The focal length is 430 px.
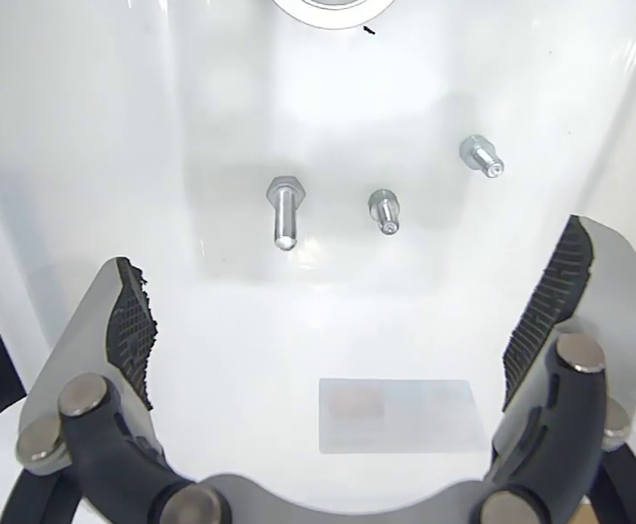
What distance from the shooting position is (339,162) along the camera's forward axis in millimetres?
168

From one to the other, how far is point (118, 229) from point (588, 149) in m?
0.202

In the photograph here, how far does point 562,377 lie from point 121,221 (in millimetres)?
173

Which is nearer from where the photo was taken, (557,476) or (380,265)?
(557,476)

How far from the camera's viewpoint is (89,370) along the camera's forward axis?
0.290ft

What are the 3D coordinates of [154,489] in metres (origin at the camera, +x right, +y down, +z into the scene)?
(-0.025, 0.035, 0.068)

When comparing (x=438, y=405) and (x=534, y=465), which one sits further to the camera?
(x=438, y=405)

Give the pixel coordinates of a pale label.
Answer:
(395, 414)

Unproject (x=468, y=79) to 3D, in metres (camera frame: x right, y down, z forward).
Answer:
(0.053, -0.067, 0.148)

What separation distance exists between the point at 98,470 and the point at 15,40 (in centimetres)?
14.6

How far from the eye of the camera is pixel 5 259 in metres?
0.081

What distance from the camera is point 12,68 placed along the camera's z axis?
14.8cm

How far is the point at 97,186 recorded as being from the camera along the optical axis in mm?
175

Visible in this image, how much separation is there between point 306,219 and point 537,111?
0.104 meters

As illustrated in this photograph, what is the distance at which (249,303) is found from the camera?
21.3 cm

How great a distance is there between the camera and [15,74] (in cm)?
14.9

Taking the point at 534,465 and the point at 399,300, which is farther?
the point at 399,300

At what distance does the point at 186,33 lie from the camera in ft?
0.461
